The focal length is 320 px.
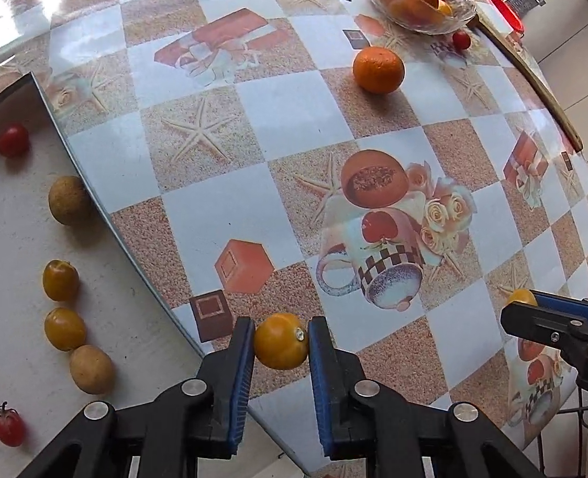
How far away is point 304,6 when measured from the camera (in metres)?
0.235

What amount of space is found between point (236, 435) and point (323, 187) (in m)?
0.158

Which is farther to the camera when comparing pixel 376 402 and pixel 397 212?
pixel 397 212

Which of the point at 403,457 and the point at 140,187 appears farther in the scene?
the point at 140,187

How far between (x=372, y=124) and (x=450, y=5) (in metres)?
0.220

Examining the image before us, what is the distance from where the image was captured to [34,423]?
0.396 ft

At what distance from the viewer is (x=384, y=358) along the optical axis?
188 mm

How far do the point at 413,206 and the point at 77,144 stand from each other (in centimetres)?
23.0

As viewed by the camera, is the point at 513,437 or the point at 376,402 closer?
the point at 376,402

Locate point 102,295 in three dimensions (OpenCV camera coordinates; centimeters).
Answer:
(-10.4, 3.0, 15.2)

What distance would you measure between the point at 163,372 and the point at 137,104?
167mm

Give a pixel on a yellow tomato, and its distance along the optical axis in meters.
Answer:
(279, 340), 0.108 meters

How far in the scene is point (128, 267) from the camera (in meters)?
0.159

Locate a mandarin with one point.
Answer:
[377, 70]

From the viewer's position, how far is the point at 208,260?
0.572 feet

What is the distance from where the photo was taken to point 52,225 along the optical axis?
0.151m

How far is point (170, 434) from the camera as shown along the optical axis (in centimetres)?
5.9

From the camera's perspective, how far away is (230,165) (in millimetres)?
188

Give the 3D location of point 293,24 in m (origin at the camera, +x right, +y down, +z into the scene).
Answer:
(0.001, -0.178, 0.226)
